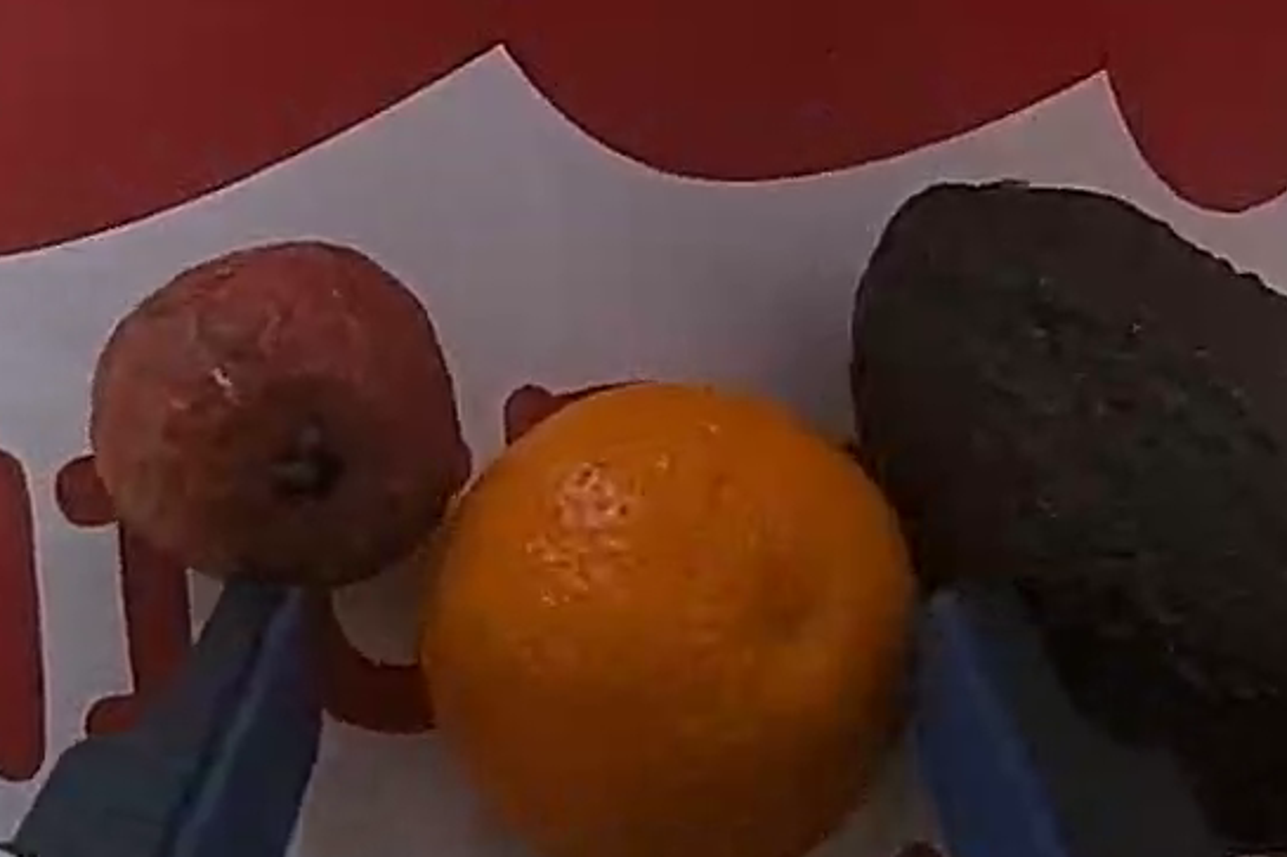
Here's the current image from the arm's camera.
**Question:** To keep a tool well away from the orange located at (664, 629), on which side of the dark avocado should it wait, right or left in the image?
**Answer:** right

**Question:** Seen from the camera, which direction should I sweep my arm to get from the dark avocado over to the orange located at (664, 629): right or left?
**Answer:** left

